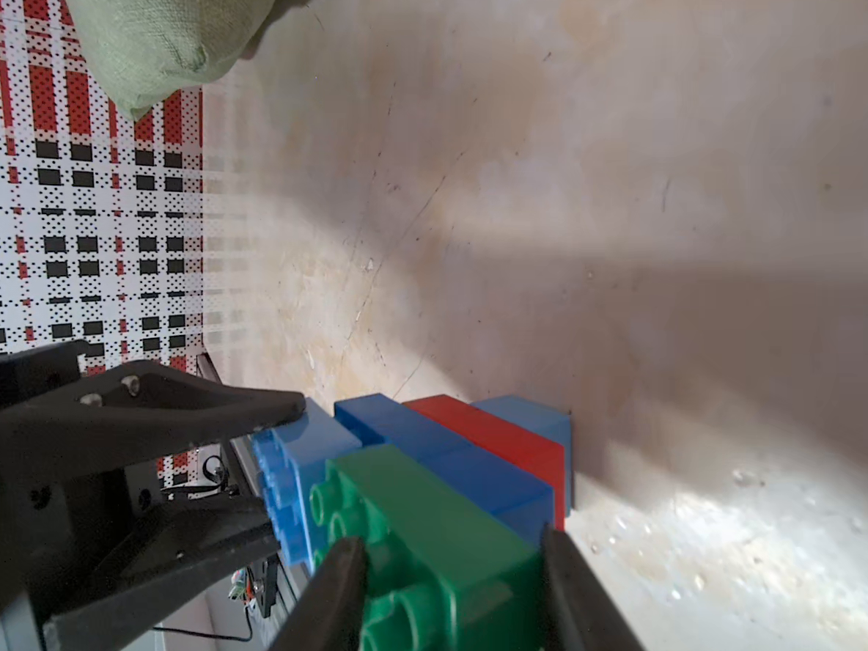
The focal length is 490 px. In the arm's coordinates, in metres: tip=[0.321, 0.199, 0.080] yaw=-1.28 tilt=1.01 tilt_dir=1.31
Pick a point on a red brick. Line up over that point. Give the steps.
Red brick: at (498, 443)
Going straight down, the gripper lands at: (448, 574)
Error right in the picture ≈ -0.027 m (measured parallel to the ground, though from here the point appears right of the landing spot)
Error up in the picture ≈ 0.011 m
Picture right, in the arm's axes = (cos(yaw), sin(yaw)) = (cos(-1.28), sin(-1.28)) = (0.287, -0.958)
Picture up, in the arm's axes = (-sin(yaw), cos(yaw)) = (0.958, 0.287)
Move = error right · picture right + error up · picture up = -0.027 · (0.287, -0.958) + 0.011 · (0.958, 0.287) = (0.003, 0.029) m
Goal = tip + move = (0.321, 0.199) + (0.003, 0.029) = (0.324, 0.228) m
Length of the move = √(0.003² + 0.029²) = 0.029 m
Lined up to begin with (within 0.02 m)? 0.029 ≥ 0.02, so no
